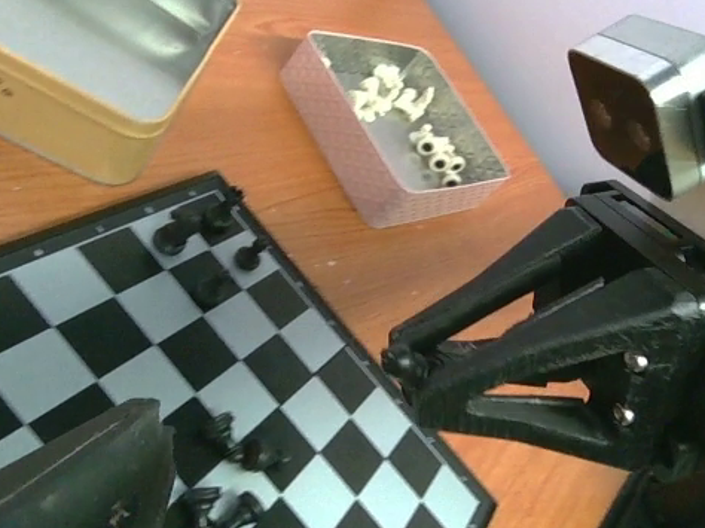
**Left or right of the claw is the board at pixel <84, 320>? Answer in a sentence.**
The side of the gripper that the board is on is the left.

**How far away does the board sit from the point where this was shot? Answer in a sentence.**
In camera coordinates, the board has a depth of 27.0 cm.

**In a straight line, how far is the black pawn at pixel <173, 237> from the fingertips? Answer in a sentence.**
The gap from the gripper tips to the black pawn at pixel <173, 237> is around 26.0 cm.

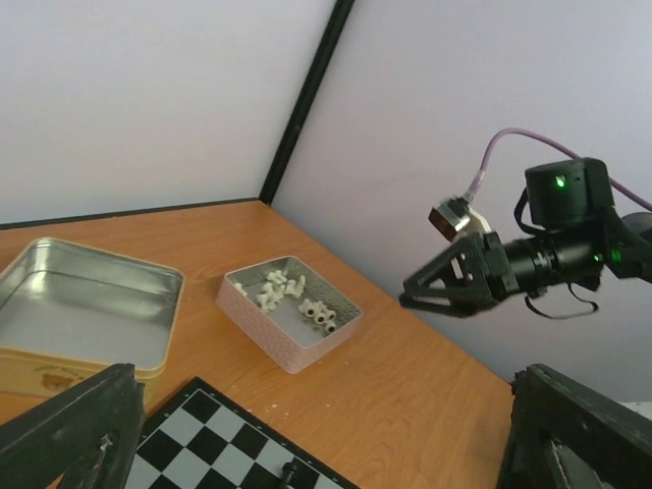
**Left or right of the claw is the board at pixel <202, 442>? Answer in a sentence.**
The side of the gripper that the board is on is the left.

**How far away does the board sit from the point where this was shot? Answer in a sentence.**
In camera coordinates, the board has a depth of 38.9 cm.

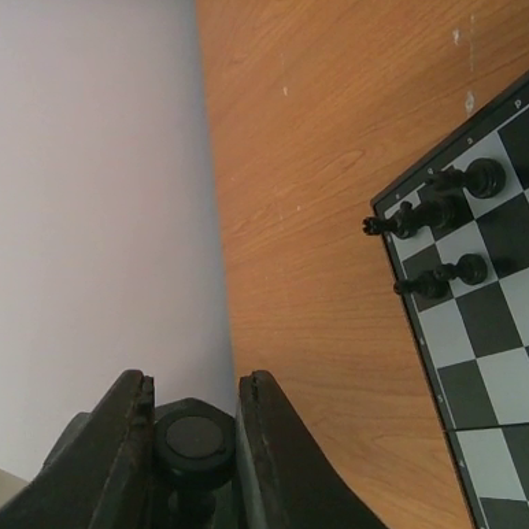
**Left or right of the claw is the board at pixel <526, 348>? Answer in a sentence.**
The side of the gripper that the board is on is the right.

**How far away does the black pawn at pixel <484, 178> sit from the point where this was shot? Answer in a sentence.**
In camera coordinates, the black pawn at pixel <484, 178> has a depth of 24.6 cm.

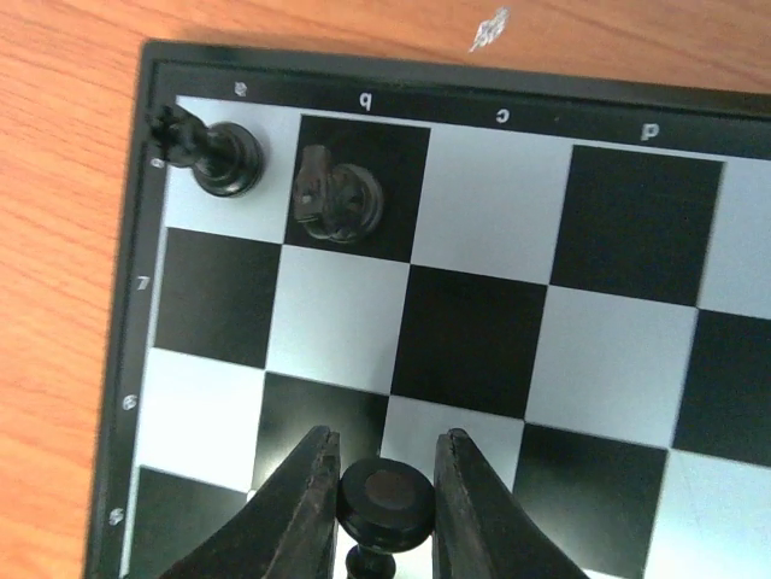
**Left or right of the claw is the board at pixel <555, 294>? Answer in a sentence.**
The side of the gripper that the board is on is the right.

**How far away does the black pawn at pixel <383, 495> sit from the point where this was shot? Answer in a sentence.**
In camera coordinates, the black pawn at pixel <383, 495> has a depth of 8.9 cm.

